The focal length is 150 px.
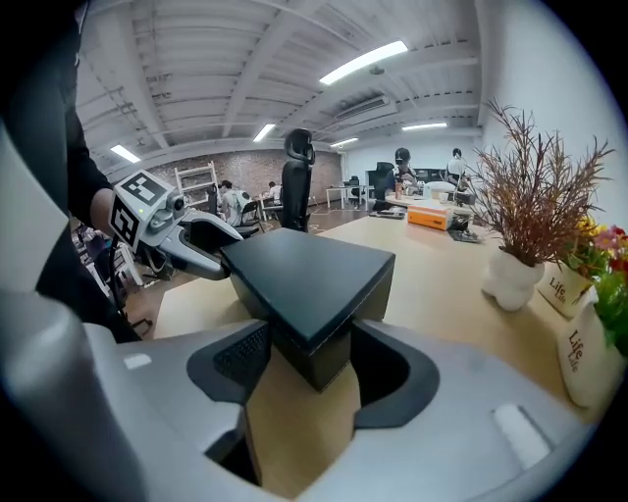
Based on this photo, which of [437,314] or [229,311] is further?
[229,311]

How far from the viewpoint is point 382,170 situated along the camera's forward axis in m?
2.075

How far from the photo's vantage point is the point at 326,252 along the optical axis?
0.124m

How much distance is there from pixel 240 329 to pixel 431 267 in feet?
1.123

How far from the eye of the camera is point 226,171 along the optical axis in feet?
12.712

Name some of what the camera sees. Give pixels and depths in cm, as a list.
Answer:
- box (309, 278): 10.1 cm

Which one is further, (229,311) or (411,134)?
(411,134)

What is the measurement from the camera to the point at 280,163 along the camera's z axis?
4870mm

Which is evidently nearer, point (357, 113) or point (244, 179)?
point (357, 113)

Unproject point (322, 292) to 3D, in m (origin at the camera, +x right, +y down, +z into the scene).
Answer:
(0.006, 0.029, 0.089)

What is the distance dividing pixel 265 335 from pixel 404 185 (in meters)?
1.920

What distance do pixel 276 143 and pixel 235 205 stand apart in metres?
3.454

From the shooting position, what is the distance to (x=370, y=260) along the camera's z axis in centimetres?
11.0

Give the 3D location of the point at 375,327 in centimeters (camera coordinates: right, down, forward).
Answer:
(3.3, 4.3, 6.8)

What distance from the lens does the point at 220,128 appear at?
3017 millimetres

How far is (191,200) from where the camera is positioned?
3309 millimetres

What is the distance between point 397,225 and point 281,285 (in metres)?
0.569

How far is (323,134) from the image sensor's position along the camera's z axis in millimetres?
4499
